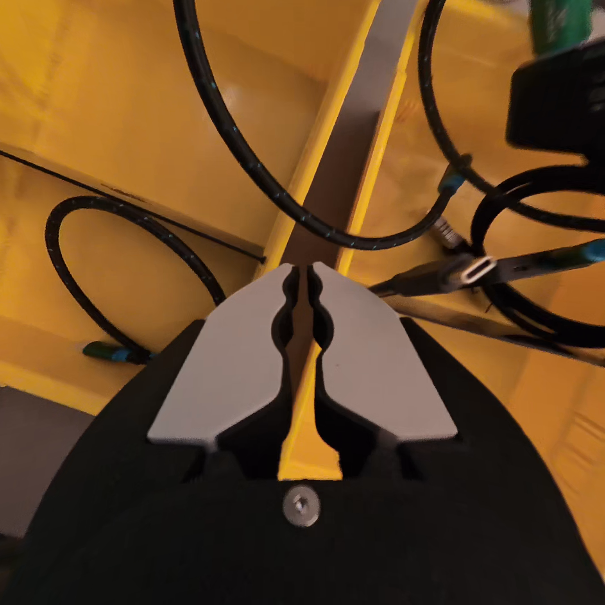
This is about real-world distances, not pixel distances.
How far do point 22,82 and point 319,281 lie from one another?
0.820ft

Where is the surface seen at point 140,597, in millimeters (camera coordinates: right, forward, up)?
(-21, 44, -38)

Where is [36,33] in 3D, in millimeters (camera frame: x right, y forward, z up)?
(-172, 197, 176)

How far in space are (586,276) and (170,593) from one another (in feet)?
1.018

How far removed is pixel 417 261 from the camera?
0.830ft

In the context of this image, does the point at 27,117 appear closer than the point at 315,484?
No

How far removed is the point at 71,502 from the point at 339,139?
24.8 centimetres

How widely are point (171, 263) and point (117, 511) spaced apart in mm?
220

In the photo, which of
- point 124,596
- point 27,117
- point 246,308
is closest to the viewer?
point 124,596

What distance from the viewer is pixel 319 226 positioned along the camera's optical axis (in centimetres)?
13.0

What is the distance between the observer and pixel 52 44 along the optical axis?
210 mm

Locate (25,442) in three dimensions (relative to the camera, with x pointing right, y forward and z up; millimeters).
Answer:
(-240, 286, -120)

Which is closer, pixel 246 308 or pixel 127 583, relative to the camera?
pixel 127 583

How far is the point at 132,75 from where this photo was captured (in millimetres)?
220

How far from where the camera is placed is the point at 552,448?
238 mm

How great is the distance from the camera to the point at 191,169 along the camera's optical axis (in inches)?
9.29

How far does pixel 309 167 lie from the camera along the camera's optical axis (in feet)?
0.504

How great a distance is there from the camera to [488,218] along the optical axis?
20.4 cm

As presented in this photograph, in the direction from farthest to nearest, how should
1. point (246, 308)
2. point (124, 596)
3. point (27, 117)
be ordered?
point (27, 117) → point (246, 308) → point (124, 596)

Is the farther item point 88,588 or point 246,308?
point 246,308

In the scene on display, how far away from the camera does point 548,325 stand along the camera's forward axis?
22.3cm

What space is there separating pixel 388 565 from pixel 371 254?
0.225m

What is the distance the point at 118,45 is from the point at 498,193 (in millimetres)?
276
